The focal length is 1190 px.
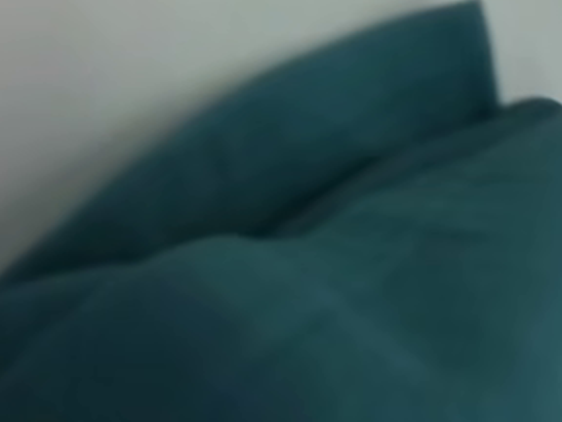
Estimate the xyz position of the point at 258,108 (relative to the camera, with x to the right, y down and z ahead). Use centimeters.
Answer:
(-0.5, -2.2, 25.9)

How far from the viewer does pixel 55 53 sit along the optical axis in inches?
8.39

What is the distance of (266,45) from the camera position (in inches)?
10.79

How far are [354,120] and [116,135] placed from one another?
86 mm

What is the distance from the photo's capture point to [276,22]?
28.0 cm

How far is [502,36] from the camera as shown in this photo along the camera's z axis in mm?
409

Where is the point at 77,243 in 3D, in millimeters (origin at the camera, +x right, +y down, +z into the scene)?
(-35, 6, 203)

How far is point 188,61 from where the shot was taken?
246 millimetres

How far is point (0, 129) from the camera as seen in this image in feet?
0.645

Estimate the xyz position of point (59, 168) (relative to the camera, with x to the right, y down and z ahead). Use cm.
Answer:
(-3.8, -0.7, 20.6)

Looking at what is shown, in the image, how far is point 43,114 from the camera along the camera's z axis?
0.676ft

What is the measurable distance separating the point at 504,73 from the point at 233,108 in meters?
0.175

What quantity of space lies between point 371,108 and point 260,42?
1.62 inches

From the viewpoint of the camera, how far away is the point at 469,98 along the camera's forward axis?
345 millimetres

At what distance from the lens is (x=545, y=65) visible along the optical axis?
439 millimetres
